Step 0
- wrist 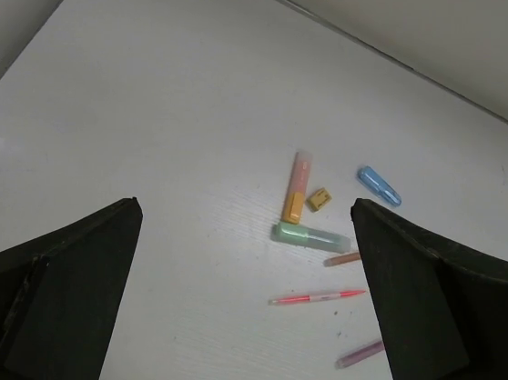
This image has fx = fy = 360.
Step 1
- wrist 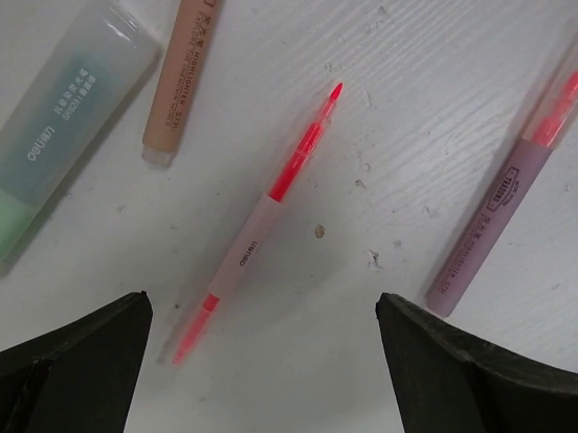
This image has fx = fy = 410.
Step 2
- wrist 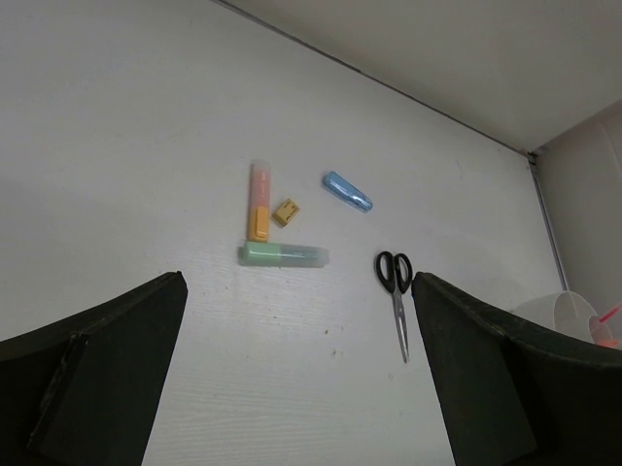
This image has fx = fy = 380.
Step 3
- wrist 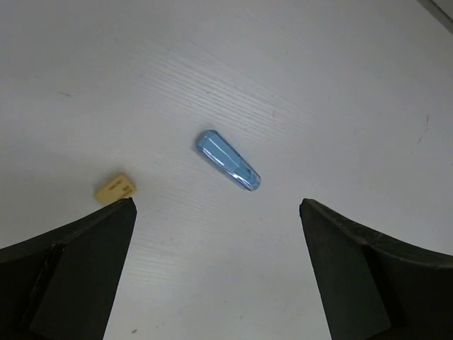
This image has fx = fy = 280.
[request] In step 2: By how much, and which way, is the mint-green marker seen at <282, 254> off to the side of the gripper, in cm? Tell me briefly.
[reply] About 3.2 cm left, I think.
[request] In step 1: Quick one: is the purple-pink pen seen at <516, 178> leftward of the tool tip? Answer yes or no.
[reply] no
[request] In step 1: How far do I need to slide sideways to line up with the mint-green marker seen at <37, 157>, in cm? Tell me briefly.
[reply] 7.5 cm left.
